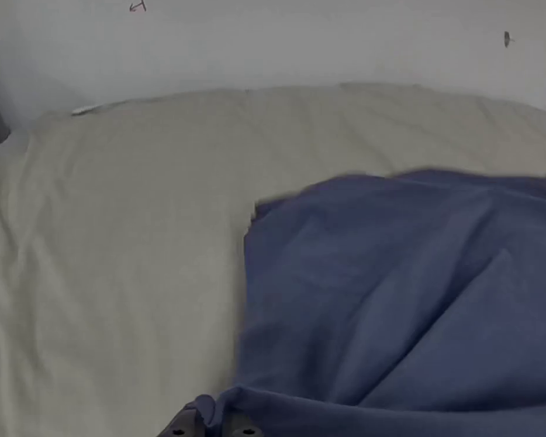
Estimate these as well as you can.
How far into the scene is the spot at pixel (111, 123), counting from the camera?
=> That's 65 cm.
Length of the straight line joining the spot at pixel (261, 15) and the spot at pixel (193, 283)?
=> I get 74 cm.
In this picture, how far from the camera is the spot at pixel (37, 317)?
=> Roughly 24 cm.
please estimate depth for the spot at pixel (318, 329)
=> The spot at pixel (318, 329) sits about 22 cm away.
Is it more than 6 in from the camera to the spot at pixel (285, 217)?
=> yes
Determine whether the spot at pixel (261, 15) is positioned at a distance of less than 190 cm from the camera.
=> yes
